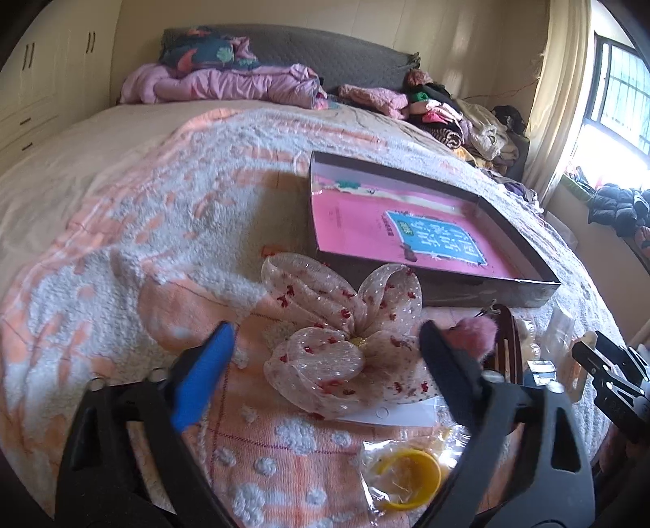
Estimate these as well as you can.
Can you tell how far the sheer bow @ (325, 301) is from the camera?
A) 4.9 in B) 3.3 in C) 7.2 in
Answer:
A
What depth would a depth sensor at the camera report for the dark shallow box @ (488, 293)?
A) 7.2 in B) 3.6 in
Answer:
A
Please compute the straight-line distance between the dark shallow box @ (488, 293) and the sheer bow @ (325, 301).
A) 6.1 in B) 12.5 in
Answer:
A
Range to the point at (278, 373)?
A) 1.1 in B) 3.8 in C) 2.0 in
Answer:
B
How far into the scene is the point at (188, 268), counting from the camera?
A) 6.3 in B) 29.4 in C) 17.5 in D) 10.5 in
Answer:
A
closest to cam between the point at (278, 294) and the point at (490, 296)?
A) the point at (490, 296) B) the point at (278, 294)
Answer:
B
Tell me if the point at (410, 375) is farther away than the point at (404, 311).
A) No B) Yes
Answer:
A
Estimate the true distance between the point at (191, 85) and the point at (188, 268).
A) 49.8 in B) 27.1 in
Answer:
A
